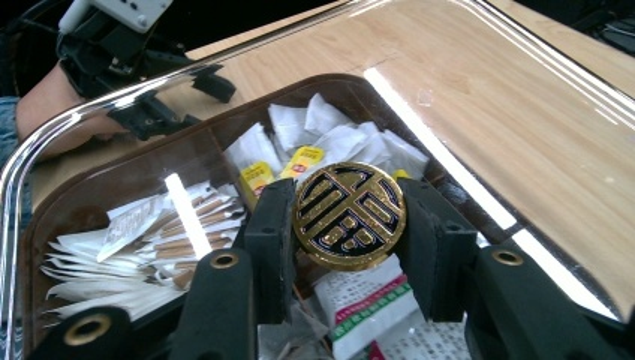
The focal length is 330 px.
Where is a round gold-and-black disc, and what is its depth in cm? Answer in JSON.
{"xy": [348, 216], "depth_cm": 9.3}
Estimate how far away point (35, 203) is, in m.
0.273
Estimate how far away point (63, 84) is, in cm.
25.5
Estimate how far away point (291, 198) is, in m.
0.093
